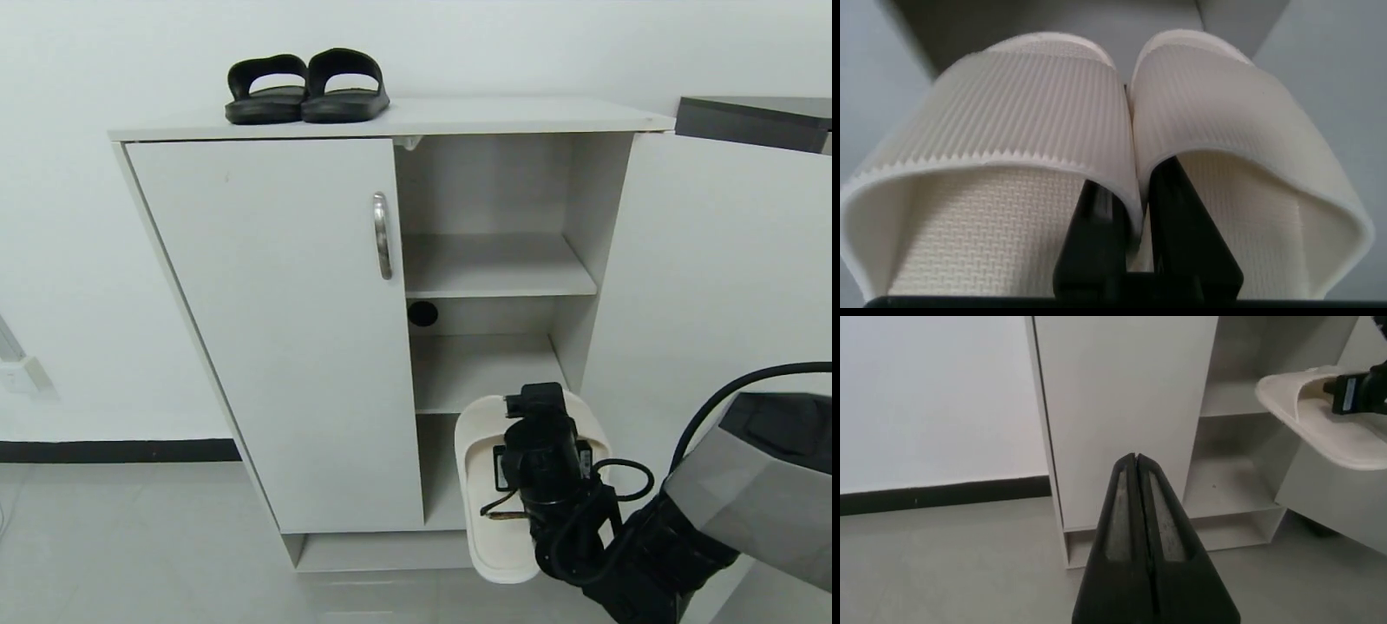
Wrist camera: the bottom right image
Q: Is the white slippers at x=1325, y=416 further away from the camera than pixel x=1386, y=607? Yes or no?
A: No.
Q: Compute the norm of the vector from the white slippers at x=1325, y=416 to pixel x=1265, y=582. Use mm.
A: Just about 510 millimetres.
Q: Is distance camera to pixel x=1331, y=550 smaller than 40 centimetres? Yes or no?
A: No.
